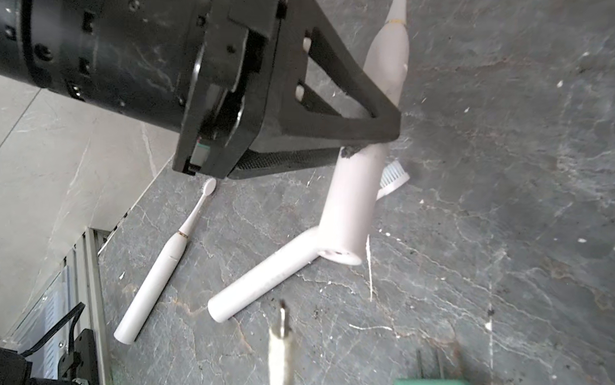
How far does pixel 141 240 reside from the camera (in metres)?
0.478

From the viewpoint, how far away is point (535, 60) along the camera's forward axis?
271 millimetres

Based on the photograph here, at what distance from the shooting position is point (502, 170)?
0.247m

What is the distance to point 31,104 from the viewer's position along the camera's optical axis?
0.478 m

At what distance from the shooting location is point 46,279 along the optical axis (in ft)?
1.977

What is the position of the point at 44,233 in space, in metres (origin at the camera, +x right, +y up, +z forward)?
(-0.469, -0.068, 0.565)

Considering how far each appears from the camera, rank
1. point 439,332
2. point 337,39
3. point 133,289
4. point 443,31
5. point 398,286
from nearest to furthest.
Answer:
point 337,39
point 439,332
point 398,286
point 443,31
point 133,289

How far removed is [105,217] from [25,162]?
0.151 meters

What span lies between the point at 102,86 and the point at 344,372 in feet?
0.728

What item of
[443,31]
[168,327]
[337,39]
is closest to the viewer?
[337,39]

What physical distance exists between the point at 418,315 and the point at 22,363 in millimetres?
395

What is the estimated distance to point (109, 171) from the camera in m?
0.576

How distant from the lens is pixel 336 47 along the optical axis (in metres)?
0.159

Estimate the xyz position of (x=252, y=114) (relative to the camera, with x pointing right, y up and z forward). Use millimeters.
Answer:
(-21, 26, 124)

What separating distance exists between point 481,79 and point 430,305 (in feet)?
0.573

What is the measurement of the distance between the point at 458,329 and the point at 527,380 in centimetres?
4.1

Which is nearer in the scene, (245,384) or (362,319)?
(362,319)

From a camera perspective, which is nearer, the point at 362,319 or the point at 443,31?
the point at 362,319

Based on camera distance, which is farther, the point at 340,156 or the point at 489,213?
the point at 489,213

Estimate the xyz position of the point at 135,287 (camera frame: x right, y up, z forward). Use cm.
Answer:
(-23.3, -12.0, 43.3)

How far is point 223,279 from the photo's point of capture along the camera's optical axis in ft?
1.141

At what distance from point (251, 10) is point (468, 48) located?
0.254m

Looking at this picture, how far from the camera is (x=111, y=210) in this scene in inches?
23.96
